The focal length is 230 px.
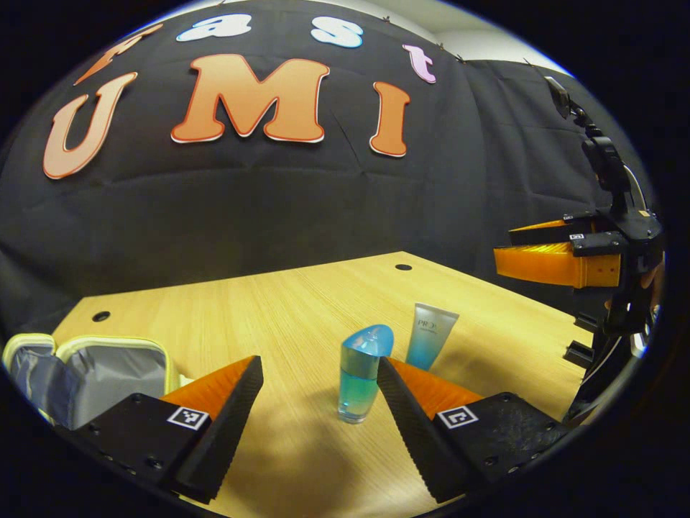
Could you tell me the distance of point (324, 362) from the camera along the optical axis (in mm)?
332

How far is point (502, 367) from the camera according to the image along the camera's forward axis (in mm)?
297

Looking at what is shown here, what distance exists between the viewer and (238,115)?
1.360ft

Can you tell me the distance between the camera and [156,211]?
412 mm

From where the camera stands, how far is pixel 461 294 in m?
0.578

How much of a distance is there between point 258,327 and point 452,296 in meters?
0.490

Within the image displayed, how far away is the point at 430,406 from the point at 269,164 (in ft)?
2.028

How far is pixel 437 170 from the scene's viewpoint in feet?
2.966

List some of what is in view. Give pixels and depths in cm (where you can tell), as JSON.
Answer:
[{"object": "counter", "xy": [290, 310], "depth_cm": 48.0}, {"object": "suitcase", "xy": [96, 366]}, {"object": "bottle", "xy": [361, 375], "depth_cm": 17.1}]

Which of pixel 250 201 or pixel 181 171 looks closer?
pixel 181 171

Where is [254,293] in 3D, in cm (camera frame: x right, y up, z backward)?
(-22.5, -10.0, -54.0)

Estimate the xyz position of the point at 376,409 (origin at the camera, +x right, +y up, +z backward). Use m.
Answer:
(0.048, -0.222, -0.242)

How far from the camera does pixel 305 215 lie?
0.650 meters

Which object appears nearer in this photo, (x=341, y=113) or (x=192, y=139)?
(x=192, y=139)

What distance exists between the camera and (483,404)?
65 mm

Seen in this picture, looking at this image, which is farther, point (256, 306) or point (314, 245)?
point (314, 245)

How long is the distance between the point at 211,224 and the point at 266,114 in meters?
0.359

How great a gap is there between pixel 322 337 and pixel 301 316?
0.087 metres
